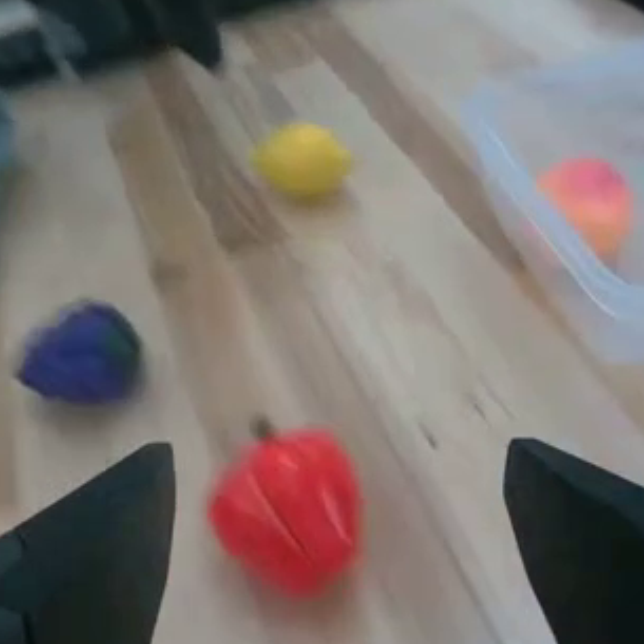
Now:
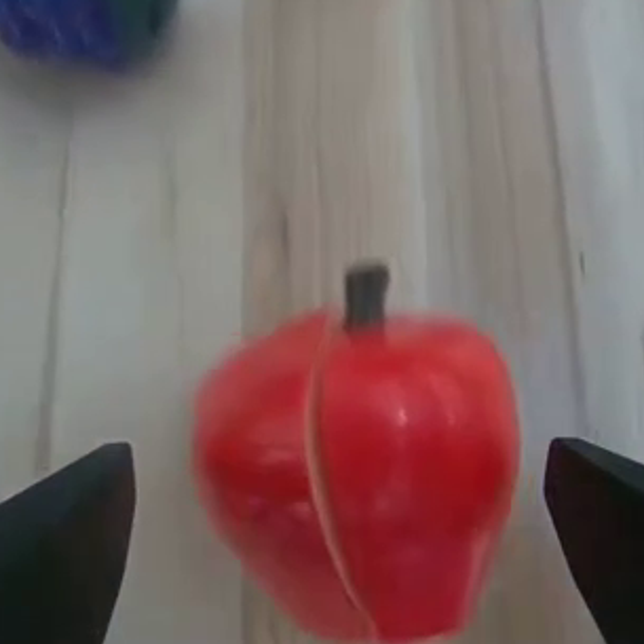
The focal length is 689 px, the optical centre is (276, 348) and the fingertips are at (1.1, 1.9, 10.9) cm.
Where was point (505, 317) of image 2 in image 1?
[347, 435]
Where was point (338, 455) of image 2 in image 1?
[268, 487]
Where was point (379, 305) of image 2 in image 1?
[268, 431]
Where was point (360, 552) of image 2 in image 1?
[294, 527]
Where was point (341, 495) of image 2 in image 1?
[275, 503]
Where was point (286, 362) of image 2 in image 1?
[236, 470]
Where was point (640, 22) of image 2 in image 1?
[361, 296]
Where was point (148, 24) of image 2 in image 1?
[130, 377]
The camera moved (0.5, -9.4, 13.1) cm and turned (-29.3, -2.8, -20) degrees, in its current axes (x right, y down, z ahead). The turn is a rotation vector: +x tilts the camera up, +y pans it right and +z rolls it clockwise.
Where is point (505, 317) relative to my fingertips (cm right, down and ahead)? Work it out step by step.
In image 1: (347, 435)
Lens distortion: small
Corrected for the turn = (347, 435) rotated by (29.3, 2.8, 20) degrees = (415, 103)
Shift in y = 103 − 317 = -214 px
Pixels from centre = 103 − 348 = -245 px
Depth = (focal length × move down − pixels from centre × move ahead) ÷ shift = (689 × (-9.4) − (-245) × 13.1) ÷ (-214) = (-6476.6 − (-3209.5)) ÷ (-214) = -3267.1 ÷ (-214) = 15.3 cm
Right of the camera = (x − centre x) × depth ÷ focal length = (505 − 276) × 15.3 ÷ 689 = 5.1 cm
Down from the camera = (y − centre y) × depth ÷ focal length = (317 − 348) × 15.3 ÷ 689 = -0.7 cm
From the fingertips = (right, down, depth) − fingertips = (5.1, -0.7, 15.3) − (1.1, 1.9, 10.9) = (4.0, -2.6, 4.4) cm
If I closed now, would that point be between the fingertips? no
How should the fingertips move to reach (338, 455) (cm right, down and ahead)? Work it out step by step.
In image 1: (268, 487)
Lens distortion: small
Corrected for the turn = (268, 487) rotated by (29.3, 2.8, 20) degrees = (317, 127)
Shift in y = 127 − 455 = -328 px
Pixels from centre = 127 − 348 = -221 px
Depth = (focal length × move down − pixels from centre × move ahead) ÷ shift = (689 × (-9.4) − (-221) × 13.1) ÷ (-328) = (-6476.6 − (-2895.1)) ÷ (-328) = -3581.5 ÷ (-328) = 10.9 cm
Right of the camera = (x − centre x) × depth ÷ focal length = (338 − 276) × 10.9 ÷ 689 = 1.0 cm
Down from the camera = (y − centre y) × depth ÷ focal length = (455 − 348) × 10.9 ÷ 689 = 1.7 cm
From the fingertips = (right, down, depth) − fingertips = (1.0, 1.7, 10.9) − (1.1, 1.9, 10.9) = (-0.1, -0.2, 0.0) cm
If I closed now, would that point be between the fingertips? yes
